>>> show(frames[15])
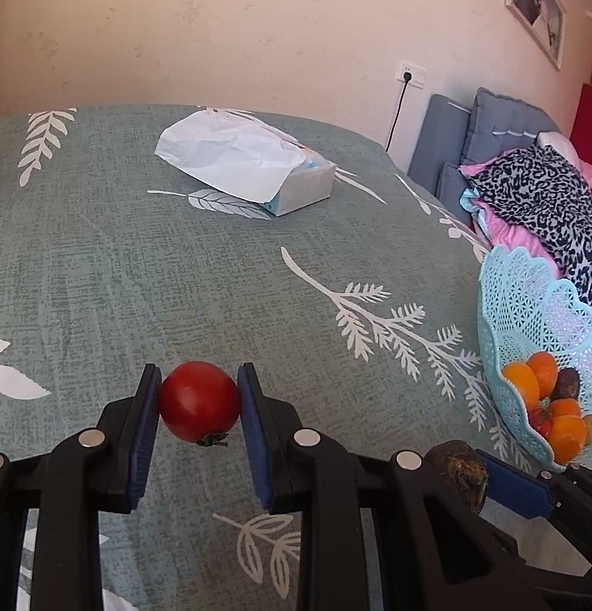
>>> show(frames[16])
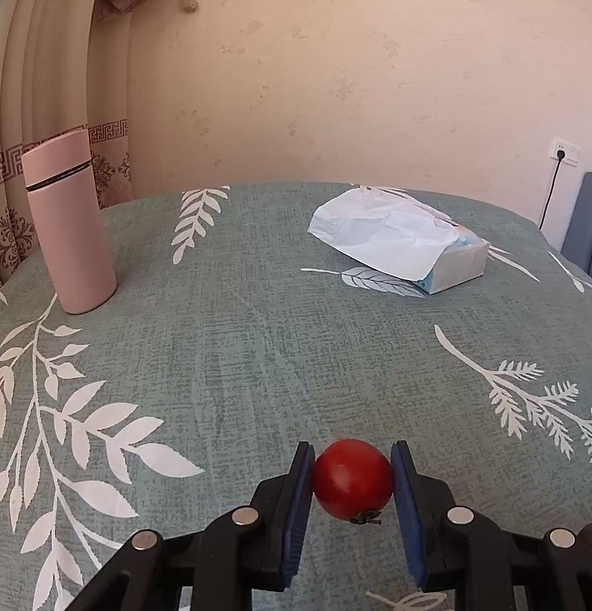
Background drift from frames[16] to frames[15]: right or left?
Left.
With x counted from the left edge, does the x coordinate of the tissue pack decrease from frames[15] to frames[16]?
No.
